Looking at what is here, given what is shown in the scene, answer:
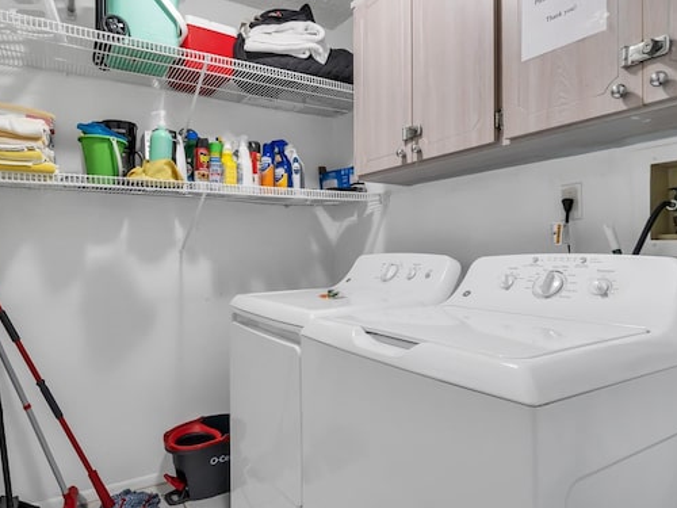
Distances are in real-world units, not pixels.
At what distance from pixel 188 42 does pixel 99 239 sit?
3.24 feet

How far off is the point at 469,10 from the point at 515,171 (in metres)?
0.61

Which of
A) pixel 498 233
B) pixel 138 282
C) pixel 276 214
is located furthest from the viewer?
pixel 276 214

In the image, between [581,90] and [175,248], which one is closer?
[581,90]

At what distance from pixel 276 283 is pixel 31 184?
1.29 meters

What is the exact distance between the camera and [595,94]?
1088 millimetres

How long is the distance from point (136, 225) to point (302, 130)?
3.61 ft

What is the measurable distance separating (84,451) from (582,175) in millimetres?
2373

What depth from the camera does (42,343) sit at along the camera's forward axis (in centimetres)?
195

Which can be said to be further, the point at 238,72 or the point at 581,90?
the point at 238,72

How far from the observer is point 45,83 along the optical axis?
1925 millimetres

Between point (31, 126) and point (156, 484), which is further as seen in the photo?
point (156, 484)

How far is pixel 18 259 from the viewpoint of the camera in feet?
6.21

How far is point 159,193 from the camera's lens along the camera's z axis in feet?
6.70

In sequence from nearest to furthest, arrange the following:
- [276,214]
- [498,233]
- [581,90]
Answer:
[581,90], [498,233], [276,214]

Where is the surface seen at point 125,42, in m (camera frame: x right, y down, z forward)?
(-0.81, -0.81, 1.65)

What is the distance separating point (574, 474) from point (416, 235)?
1.52m

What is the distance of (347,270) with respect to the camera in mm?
2681

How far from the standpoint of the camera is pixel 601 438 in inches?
29.7

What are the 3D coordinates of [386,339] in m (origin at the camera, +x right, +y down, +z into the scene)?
(0.11, 0.20, 1.04)

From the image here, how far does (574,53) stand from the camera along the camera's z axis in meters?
1.12

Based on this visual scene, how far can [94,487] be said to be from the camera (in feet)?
6.44

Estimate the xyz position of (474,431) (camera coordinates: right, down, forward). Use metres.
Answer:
(0.23, 0.30, 0.75)
